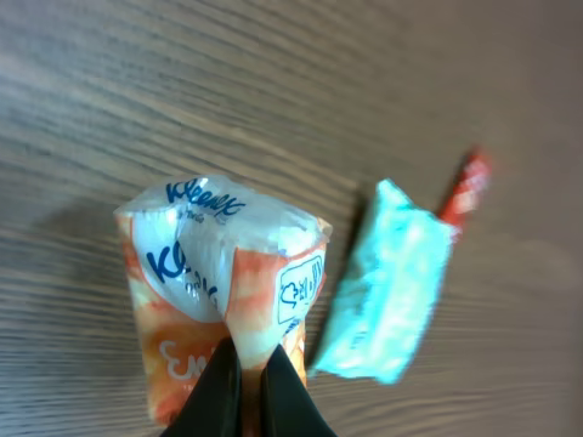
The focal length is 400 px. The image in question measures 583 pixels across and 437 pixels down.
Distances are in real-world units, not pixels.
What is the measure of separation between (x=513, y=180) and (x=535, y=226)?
0.079 meters

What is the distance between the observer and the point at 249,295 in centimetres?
8.3

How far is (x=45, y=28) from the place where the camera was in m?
0.148

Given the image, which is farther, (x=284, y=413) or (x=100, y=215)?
(x=100, y=215)

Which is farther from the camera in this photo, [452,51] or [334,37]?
[452,51]

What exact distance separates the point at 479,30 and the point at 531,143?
14.6cm

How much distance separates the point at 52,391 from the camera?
0.163 meters

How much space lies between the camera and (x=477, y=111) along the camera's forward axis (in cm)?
35.7

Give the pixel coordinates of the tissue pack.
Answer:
(222, 291)

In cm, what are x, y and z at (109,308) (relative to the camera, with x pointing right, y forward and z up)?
(-8.4, 17.6, -4.2)

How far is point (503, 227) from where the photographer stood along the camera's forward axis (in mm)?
409

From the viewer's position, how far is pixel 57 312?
0.531ft

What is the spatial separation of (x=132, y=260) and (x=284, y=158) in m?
0.144

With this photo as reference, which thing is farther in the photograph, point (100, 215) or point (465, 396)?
point (465, 396)

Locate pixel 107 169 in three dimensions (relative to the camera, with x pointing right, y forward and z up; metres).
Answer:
(-0.082, 0.169, 0.022)

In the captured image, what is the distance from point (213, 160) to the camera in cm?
20.2

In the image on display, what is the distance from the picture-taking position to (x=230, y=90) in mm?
204

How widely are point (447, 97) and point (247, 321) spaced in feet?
0.993
